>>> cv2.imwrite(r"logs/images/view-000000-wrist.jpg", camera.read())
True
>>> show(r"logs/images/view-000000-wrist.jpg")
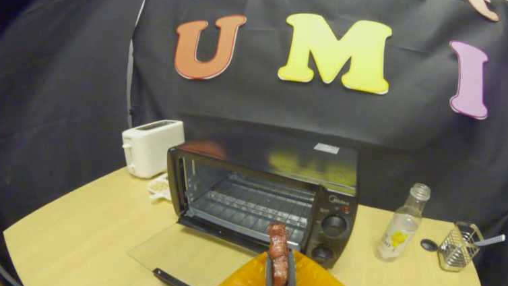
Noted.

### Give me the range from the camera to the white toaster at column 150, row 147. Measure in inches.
24 inches.

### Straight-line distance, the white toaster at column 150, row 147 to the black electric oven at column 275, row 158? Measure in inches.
17 inches.

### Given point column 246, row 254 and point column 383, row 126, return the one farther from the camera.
Point column 383, row 126.

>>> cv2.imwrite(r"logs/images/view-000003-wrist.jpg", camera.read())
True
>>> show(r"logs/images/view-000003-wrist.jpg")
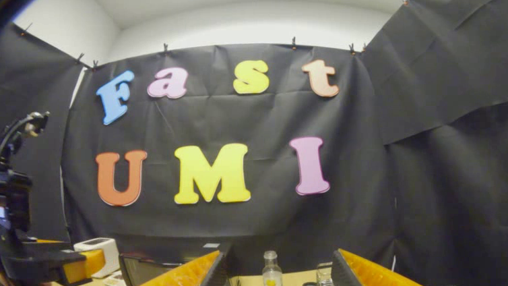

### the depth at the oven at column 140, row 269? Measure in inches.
19 inches.

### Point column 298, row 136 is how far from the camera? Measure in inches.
40 inches.

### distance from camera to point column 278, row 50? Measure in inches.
49 inches.

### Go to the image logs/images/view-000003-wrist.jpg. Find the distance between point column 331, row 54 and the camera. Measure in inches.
47 inches.

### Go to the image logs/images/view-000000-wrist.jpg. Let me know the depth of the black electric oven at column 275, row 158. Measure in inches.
15 inches.

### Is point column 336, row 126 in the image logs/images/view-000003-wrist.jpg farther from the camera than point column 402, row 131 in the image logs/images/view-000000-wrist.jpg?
Yes.

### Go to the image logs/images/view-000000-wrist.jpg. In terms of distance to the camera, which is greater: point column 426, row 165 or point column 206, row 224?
Point column 426, row 165.

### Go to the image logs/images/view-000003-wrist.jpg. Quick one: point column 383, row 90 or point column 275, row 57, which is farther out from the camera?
Point column 275, row 57.

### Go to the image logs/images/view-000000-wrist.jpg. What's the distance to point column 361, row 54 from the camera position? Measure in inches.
23 inches.

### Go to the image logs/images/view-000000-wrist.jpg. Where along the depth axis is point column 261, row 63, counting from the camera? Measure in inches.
28 inches.

